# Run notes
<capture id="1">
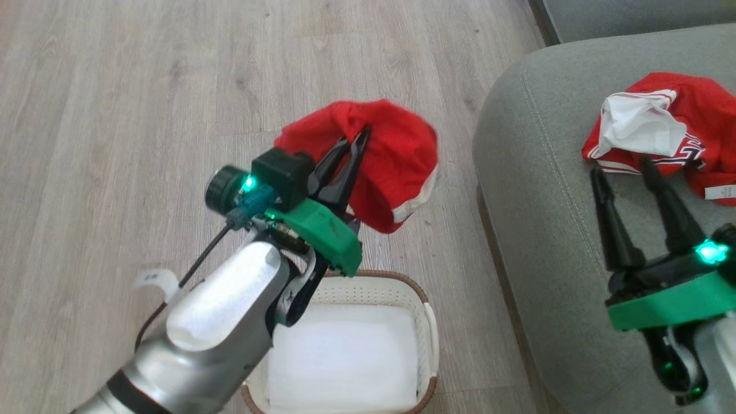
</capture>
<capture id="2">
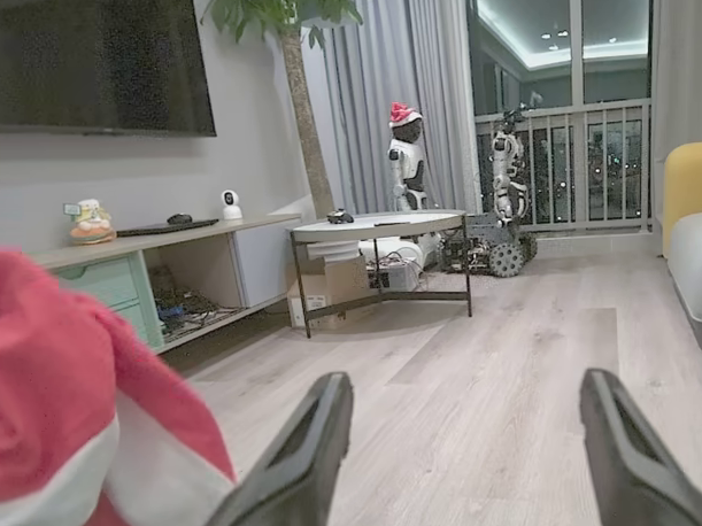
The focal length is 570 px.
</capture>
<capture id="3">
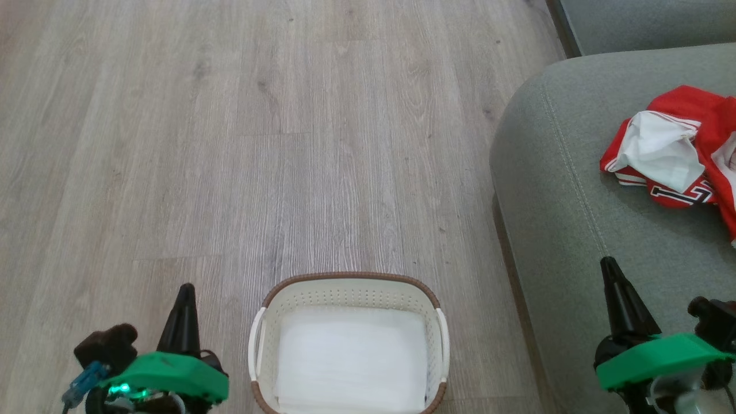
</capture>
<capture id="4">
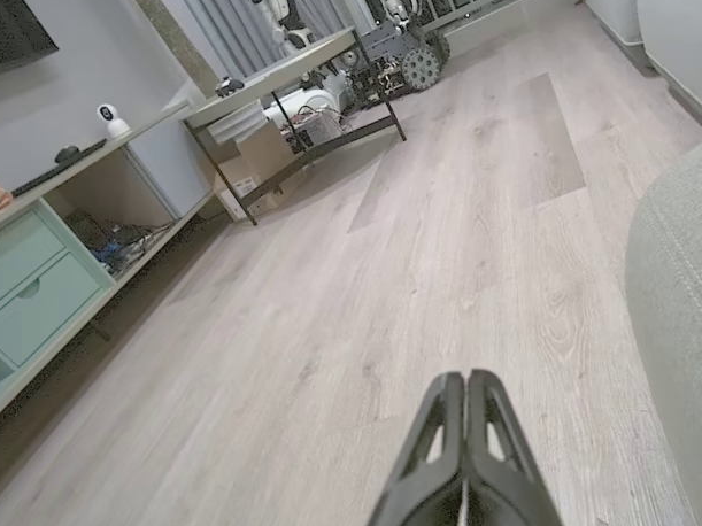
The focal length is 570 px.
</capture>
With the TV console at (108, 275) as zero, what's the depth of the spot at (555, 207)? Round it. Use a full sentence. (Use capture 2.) Relative to the camera, the spot at (555, 207) is deeper than the TV console at (108, 275) by 7 ft.
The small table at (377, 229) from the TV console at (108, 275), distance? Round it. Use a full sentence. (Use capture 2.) Measured point to point, the small table at (377, 229) and the TV console at (108, 275) are 3 ft apart.
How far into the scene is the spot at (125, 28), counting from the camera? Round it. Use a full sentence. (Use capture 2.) The spot at (125, 28) appears at a camera distance of 8 ft.
